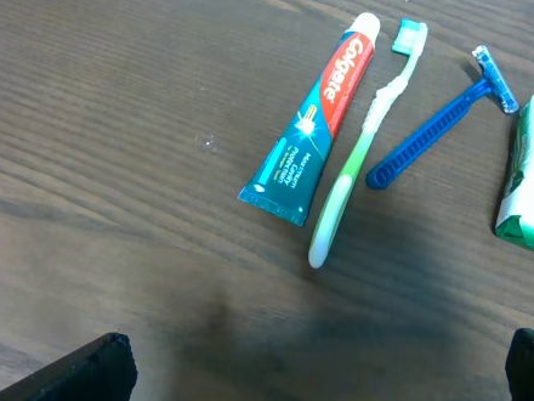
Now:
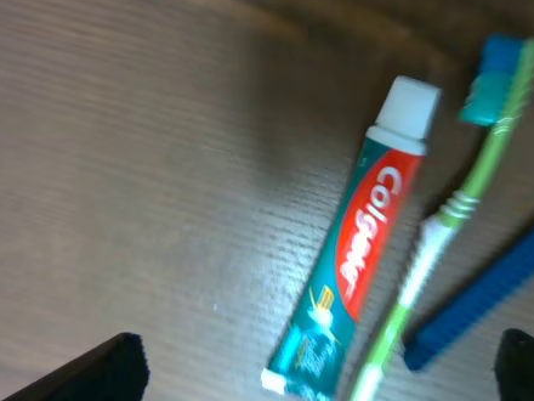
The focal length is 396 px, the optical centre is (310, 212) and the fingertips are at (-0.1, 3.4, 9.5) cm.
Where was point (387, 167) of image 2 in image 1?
[356, 39]
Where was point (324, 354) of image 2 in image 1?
[303, 163]
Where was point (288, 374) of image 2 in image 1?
[267, 185]
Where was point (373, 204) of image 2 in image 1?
[347, 56]
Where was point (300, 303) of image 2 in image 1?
[288, 123]
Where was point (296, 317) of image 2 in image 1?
[284, 133]
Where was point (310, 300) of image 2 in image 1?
[297, 117]
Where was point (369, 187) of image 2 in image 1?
[345, 47]
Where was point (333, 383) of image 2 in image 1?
[307, 196]
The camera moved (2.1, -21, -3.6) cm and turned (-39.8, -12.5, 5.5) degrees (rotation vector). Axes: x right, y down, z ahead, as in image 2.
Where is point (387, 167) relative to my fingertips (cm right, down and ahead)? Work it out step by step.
Same point in image 1: (356, 39)
Lens distortion: small
With the camera's turn undone = (356, 39) rotated by (39.8, 12.5, -5.5) degrees = (496, -656)
Parallax in y = -656 − 167 = -823 px
Pixels from centre = -656 − 212 = -868 px
Depth = (focal length × move down − pixels from centre × move ahead) ÷ parallax = (396 × (-21) − (-868) × (-3.6)) ÷ (-823) = (-8316 − 3124.8) ÷ (-823) = -11440.8 ÷ (-823) = 13.9 cm
Right of the camera = (x − centre x) × depth ÷ focal length = (387 − 310) × 13.9 ÷ 396 = 2.7 cm
Down from the camera = (y − centre y) × depth ÷ focal length = (167 − 212) × 13.9 ÷ 396 = -1.6 cm
Offset = (right, down, depth) − fingertips = (2.7, -1.6, 13.9) − (-0.1, 3.4, 9.5) = (2.8, -5.0, 4.4) cm
Would closing now pinch that exact spot? no
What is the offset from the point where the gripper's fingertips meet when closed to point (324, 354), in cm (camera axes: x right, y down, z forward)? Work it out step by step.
Same point in image 1: (303, 163)
Lens distortion: small
With the camera's turn undone = (303, 163) rotated by (39.8, 12.5, -5.5) degrees = (387, -222)
Parallax in y = -222 − 354 = -576 px
Pixels from centre = -222 − 212 = -434 px
Depth = (focal length × move down − pixels from centre × move ahead) ÷ parallax = (396 × (-21) − (-434) × (-3.6)) ÷ (-576) = (-8316 − 1562.4) ÷ (-576) = -9878.4 ÷ (-576) = 17.1 cm
Right of the camera = (x − centre x) × depth ÷ focal length = (324 − 310) × 17.1 ÷ 396 = 0.6 cm
Down from the camera = (y − centre y) × depth ÷ focal length = (354 − 212) × 17.1 ÷ 396 = 6.1 cm
Offset = (right, down, depth) − fingertips = (0.6, 6.1, 17.1) − (-0.1, 3.4, 9.5) = (0.7, 2.7, 7.6) cm
Would closing now pinch that exact spot? no
